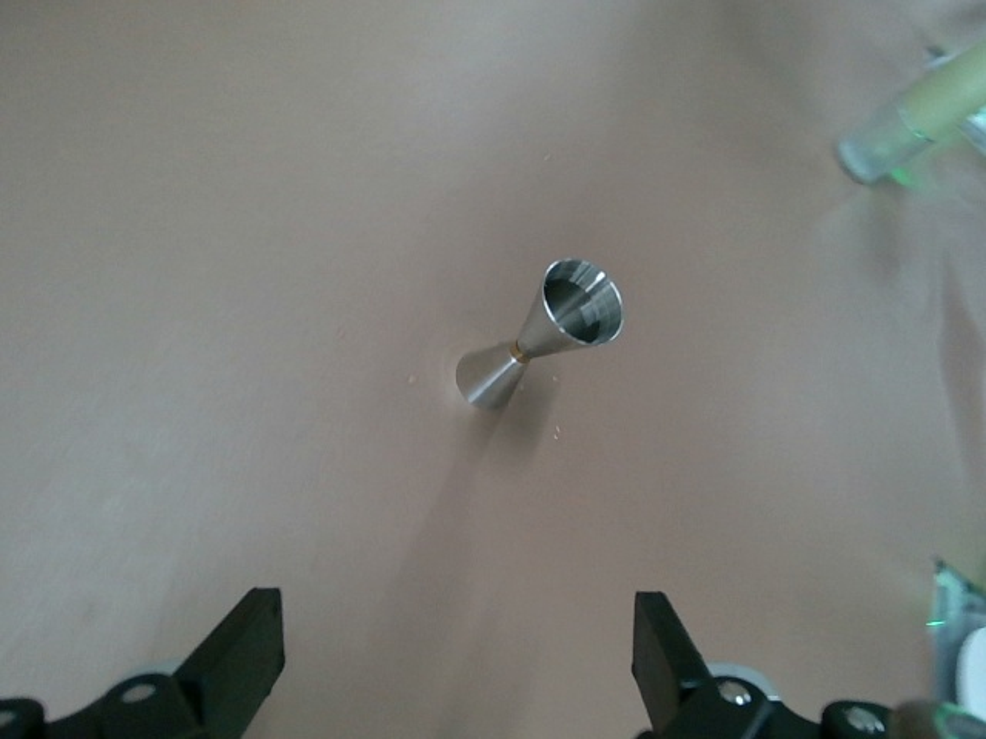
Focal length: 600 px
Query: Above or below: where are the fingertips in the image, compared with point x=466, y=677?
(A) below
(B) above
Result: (B)
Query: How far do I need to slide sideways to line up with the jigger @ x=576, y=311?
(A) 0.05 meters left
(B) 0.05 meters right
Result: (B)
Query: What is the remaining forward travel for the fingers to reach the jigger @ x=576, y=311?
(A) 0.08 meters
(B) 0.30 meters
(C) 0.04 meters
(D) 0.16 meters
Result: (D)
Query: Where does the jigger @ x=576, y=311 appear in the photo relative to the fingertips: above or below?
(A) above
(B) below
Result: (A)
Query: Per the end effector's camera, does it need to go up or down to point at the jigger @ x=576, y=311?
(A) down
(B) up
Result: (B)
